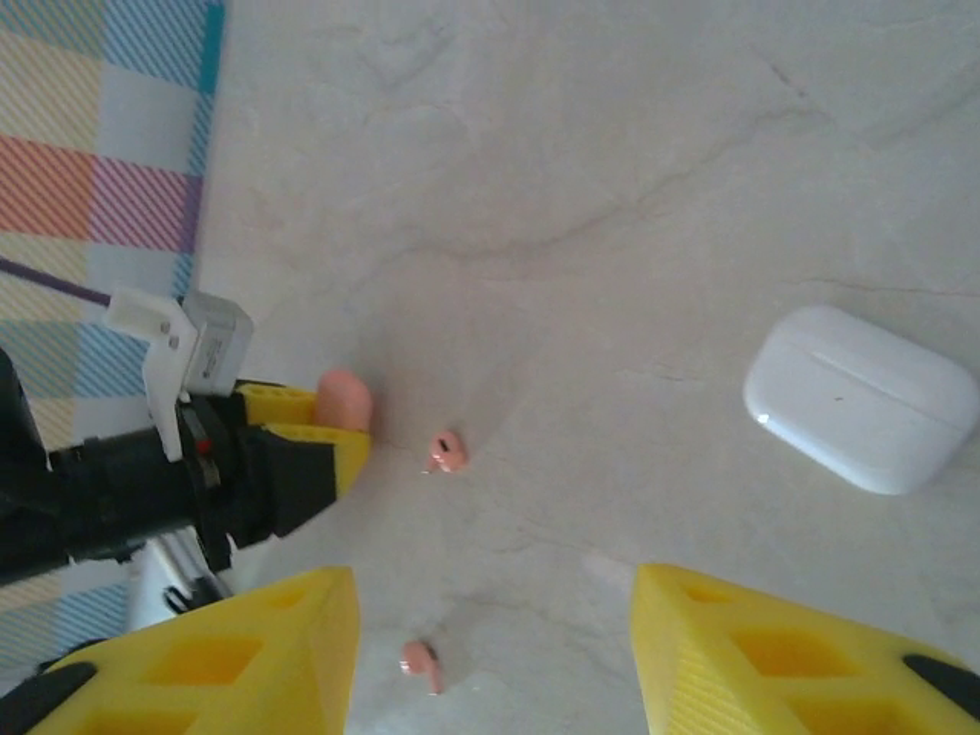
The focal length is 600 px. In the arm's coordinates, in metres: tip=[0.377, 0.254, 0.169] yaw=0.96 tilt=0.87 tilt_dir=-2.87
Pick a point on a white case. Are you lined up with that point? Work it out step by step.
White case: pixel (862, 397)
Where the gripper would land, going straight down: (798, 485)
Error right in the image ~ 0.024 m
Error up in the image ~ 0.030 m
Image right, in the arm's axes = (cos(yaw), sin(yaw)) = (cos(0.96), sin(0.96)) = (0.574, 0.819)
Image up, in the arm's axes = (-sin(yaw), cos(yaw)) = (-0.819, 0.574)
Move = error right * image right + error up * image up = 0.024 * (0.574, 0.819) + 0.030 * (-0.819, 0.574) = (-0.011, 0.037) m
Goal = tip + move = (0.377, 0.254) + (-0.011, 0.037) = (0.366, 0.291) m
Length of the move = sqrt((-0.011)**2 + 0.037**2) = 0.039 m
Lined up (within 0.02 m)? 0.039 >= 0.02, so no
